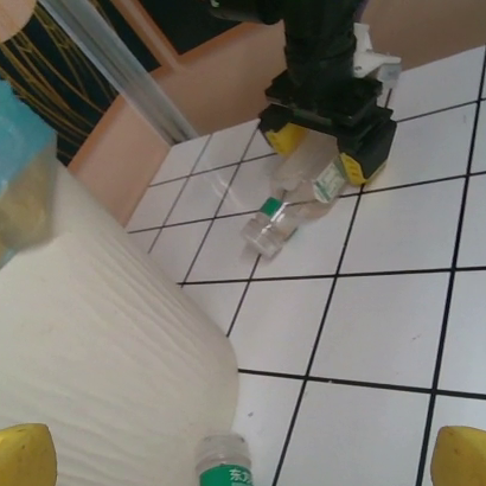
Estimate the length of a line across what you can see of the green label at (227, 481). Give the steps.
True size ≈ 3.6 cm
Edges: (199, 483), (251, 480)
Apparent size = sqrt((251 - 199)^2 + (483 - 480)^2) = 52 px
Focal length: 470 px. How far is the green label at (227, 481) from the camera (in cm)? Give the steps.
Depth = focal length * true size / apparent size = 470 * 3.6 / 52 = 32.5 cm
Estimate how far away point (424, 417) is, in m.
0.305
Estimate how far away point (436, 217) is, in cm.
39.5
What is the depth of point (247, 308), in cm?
46.4
